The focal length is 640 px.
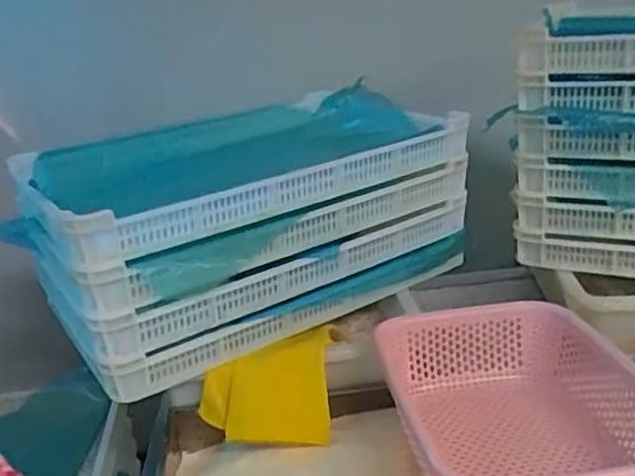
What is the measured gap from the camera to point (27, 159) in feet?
2.703

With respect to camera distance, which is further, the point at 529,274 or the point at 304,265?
the point at 529,274

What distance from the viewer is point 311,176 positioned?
2.501 feet

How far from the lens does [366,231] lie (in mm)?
852

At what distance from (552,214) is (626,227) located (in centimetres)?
9.5

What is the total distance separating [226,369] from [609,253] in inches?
21.49

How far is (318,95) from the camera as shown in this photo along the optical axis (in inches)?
41.86

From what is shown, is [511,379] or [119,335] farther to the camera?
[511,379]

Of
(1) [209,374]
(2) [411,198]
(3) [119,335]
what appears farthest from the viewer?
(2) [411,198]

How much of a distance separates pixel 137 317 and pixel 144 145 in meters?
0.319

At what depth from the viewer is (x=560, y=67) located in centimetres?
76.8

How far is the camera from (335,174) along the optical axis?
0.791 m

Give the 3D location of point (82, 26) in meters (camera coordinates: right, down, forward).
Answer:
(-0.369, -0.332, 0.993)

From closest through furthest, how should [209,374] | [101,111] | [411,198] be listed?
[209,374] → [411,198] → [101,111]

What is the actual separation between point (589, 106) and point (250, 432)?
56.5cm

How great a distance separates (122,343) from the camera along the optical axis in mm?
695

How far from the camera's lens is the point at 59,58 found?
43.68 inches

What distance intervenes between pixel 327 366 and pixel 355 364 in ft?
0.122

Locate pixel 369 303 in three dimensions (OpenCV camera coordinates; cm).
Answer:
(7.2, 9.1, 89.1)

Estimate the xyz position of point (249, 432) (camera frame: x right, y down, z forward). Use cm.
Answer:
(-7.8, 22.2, 72.8)

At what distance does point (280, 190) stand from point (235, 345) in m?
0.204

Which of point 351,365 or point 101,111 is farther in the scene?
point 101,111

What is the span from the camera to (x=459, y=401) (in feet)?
2.615
